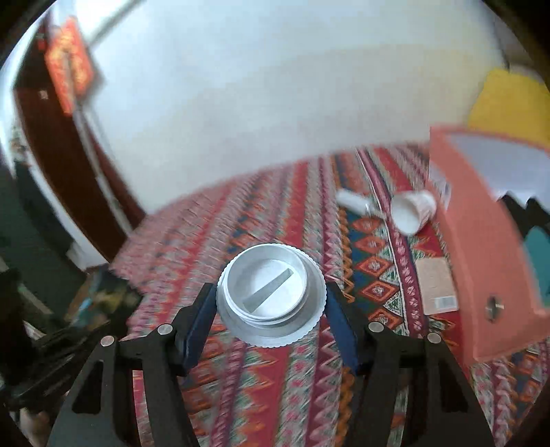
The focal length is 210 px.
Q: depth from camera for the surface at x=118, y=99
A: 56.7 cm
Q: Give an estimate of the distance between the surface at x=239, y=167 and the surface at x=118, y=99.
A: 62.8 cm
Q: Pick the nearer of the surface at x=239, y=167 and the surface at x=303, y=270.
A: the surface at x=303, y=270
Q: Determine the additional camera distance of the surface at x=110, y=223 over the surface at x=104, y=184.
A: 39.6 cm
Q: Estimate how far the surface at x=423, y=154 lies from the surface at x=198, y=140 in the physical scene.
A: 71.2 cm
